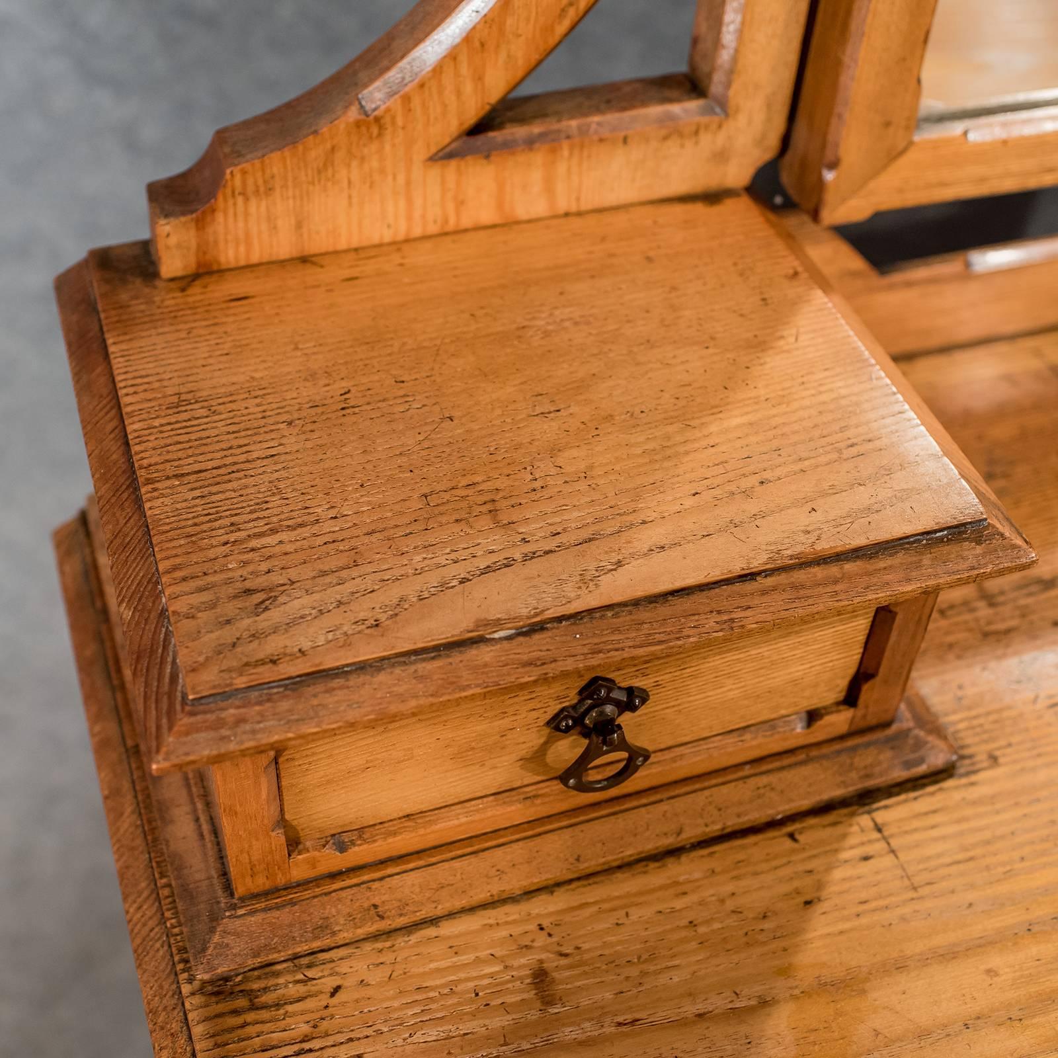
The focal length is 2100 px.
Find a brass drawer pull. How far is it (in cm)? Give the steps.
Position in the image: (601, 732)
Opposite edges: (592, 793), (608, 678)
Size in the image = sqrt((608 - 592)**2 + (793 - 678)**2) = 116 px
Actual size ~ 3.6 cm
Depth = focal length * actual size / size in the image = 2100 * 3.6 / 116 = 65.2 cm
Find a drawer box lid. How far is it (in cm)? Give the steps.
Position in the image: (489, 460)
Opposite edges: (96, 490), (926, 431)
Size in the image = sqrt((926 - 96)**2 + (490 - 431)**2) = 832 px
Actual size ~ 26.0 cm
Depth = focal length * actual size / size in the image = 2100 * 26.0 / 832 = 65.6 cm
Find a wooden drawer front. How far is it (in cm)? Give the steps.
Position in the image: (527, 759)
Opposite edges: (285, 822), (861, 653)
Size in the image = sqrt((861 - 285)**2 + (822 - 653)**2) = 600 px
Actual size ~ 19.4 cm
Depth = focal length * actual size / size in the image = 2100 * 19.4 / 600 = 67.9 cm
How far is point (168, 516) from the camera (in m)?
0.637
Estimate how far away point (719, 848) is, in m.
0.715
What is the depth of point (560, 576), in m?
0.624
